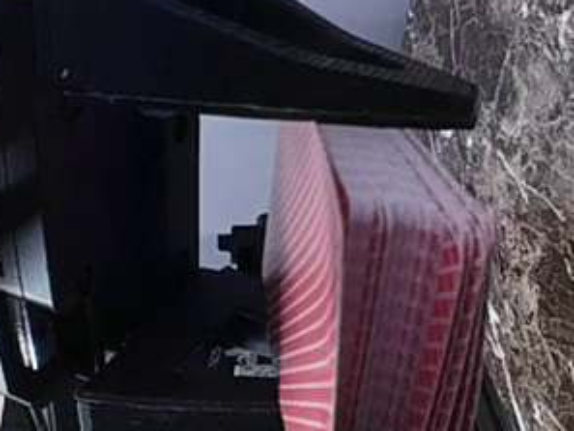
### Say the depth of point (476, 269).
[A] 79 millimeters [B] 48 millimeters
A

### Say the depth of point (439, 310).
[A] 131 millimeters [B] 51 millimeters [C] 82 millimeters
C

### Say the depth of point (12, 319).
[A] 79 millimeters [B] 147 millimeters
B

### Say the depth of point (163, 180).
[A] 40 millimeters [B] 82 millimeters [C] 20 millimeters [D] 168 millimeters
D

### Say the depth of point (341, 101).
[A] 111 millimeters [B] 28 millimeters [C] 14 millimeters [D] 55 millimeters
A

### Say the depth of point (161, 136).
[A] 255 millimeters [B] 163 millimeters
B

